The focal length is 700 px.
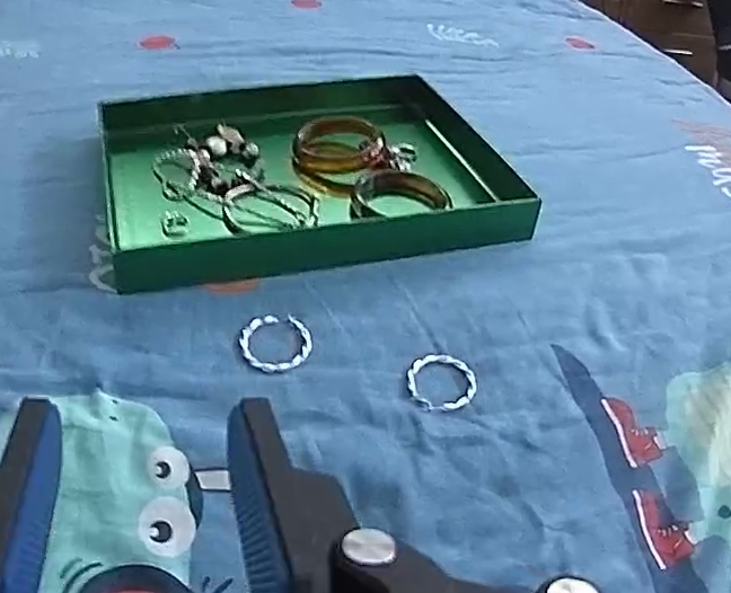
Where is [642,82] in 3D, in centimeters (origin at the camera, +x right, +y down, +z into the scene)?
(36.4, -24.9, 79.8)

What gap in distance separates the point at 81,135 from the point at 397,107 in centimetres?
29.2

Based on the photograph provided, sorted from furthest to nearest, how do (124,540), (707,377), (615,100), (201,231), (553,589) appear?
(615,100) > (201,231) > (707,377) > (124,540) > (553,589)

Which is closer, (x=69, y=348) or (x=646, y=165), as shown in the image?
(x=69, y=348)

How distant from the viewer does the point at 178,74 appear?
26.12 inches

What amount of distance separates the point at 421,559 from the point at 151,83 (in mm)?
640

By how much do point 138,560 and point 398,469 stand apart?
0.14 meters

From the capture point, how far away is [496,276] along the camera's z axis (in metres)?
0.46

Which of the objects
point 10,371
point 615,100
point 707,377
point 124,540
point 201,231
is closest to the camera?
point 124,540

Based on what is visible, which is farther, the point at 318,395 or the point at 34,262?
the point at 34,262

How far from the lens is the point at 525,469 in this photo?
1.165 feet

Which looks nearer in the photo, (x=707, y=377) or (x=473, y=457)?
(x=473, y=457)

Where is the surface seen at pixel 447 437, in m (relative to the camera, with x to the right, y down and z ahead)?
(0.046, 0.074, 0.363)

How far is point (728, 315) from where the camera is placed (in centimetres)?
46.4

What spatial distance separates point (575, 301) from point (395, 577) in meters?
0.40

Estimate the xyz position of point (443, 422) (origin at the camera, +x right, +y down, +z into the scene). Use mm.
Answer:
(45, 67, 372)

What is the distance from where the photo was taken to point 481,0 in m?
1.00

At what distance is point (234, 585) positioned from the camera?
0.961ft

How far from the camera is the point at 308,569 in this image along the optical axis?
8.1 cm

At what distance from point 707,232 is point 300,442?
1.316 ft

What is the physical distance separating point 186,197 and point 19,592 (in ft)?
1.45

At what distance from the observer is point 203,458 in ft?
1.11

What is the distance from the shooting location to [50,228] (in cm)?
44.8
